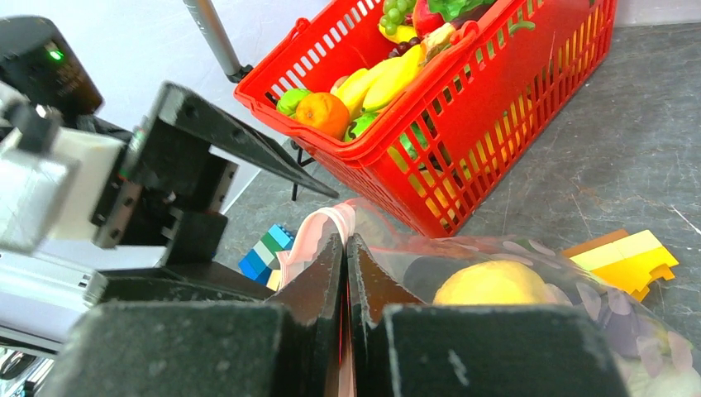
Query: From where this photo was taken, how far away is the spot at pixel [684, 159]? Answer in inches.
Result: Somewhere near 15.1 in.
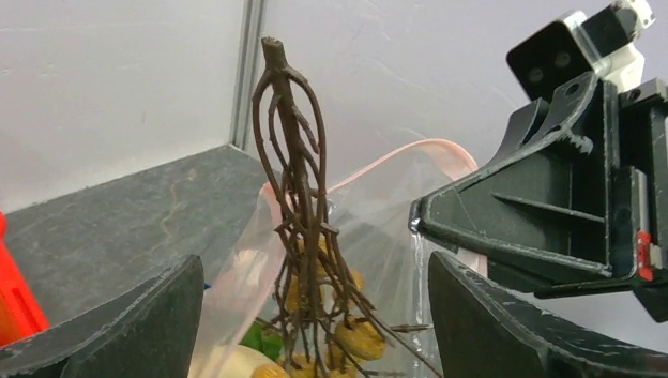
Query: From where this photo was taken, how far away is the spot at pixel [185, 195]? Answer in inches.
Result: Somewhere near 29.2 in.
